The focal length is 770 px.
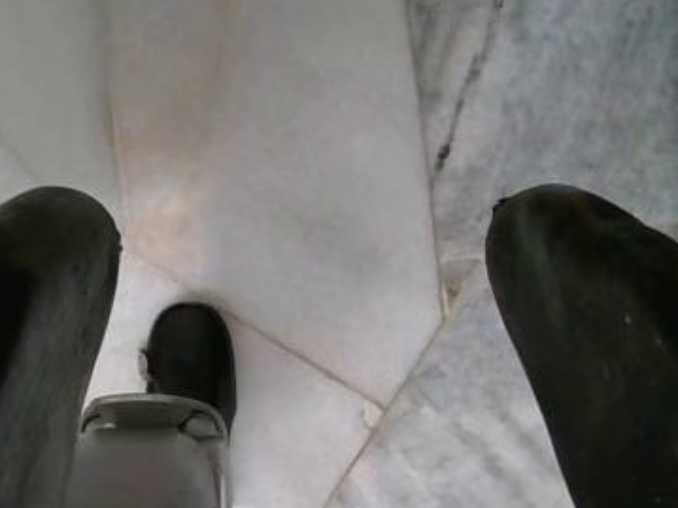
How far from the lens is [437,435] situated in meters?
0.651

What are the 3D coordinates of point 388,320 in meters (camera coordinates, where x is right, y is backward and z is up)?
(0.040, -0.639, -0.056)

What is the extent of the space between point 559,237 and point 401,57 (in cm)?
57.3

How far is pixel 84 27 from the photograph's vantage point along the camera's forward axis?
0.602 m

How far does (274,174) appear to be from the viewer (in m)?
0.623

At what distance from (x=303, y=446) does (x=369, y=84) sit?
30.5cm

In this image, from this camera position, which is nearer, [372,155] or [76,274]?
[76,274]

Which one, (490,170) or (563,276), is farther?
(490,170)

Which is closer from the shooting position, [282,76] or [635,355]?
[635,355]

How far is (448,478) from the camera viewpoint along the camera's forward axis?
0.656m

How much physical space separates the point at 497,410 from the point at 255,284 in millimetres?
235

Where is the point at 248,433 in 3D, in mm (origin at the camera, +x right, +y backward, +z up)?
(-76, -625, -150)

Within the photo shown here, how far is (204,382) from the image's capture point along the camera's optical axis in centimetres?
58.6

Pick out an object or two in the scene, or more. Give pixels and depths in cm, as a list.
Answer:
- pale tiled floor [259,61]: 62.0 cm

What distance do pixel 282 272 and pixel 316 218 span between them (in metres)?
0.053

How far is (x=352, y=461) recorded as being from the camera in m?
0.639

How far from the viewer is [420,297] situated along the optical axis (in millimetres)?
642

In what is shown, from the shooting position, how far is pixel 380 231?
636 mm
